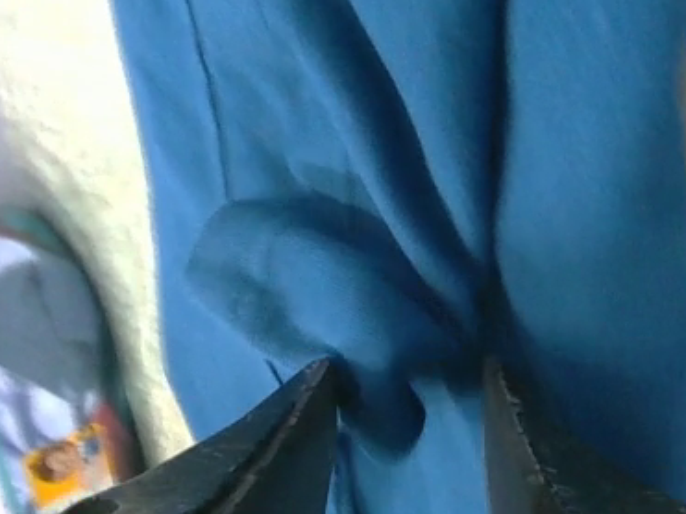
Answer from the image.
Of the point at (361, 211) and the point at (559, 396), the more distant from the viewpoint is the point at (361, 211).
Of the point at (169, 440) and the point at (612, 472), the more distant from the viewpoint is the point at (169, 440).
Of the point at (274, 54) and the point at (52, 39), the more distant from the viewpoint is the point at (52, 39).
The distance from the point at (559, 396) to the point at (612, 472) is 0.049 m.
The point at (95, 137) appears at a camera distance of 0.366 m.
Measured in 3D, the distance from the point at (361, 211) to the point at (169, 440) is 0.309 m.
